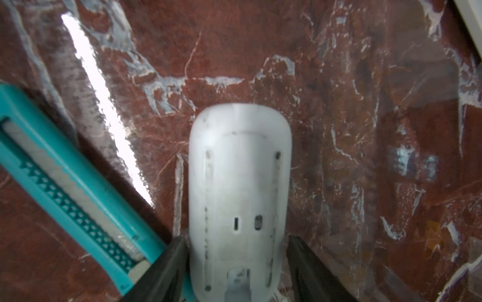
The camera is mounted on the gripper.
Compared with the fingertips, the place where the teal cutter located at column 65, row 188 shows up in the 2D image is higher.
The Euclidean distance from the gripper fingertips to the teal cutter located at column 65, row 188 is 9.2 cm.
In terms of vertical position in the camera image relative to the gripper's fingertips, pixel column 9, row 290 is further down.
